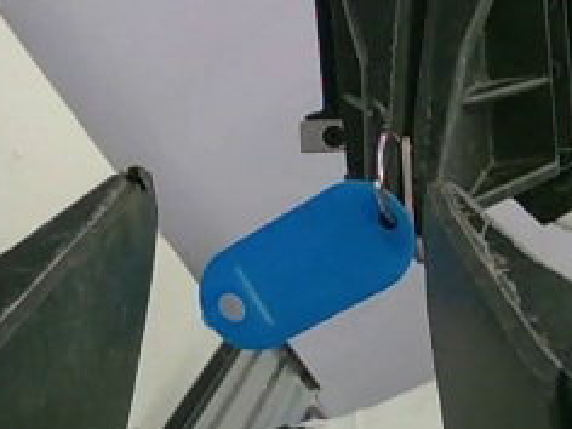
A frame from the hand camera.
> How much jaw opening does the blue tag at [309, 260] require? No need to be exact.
About 0.02 m across.
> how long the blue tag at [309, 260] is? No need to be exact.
I make the blue tag at [309, 260] about 0.04 m.
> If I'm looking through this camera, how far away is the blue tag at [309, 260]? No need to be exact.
Roughly 0.17 m from the viewpoint.
